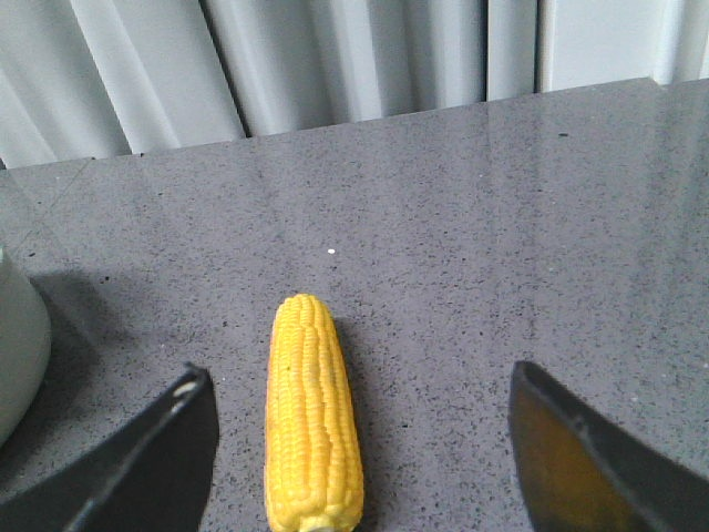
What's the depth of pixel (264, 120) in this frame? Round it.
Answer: 68 cm
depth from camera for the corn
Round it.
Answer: 28 cm
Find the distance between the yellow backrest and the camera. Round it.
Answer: No yellow backrest in view
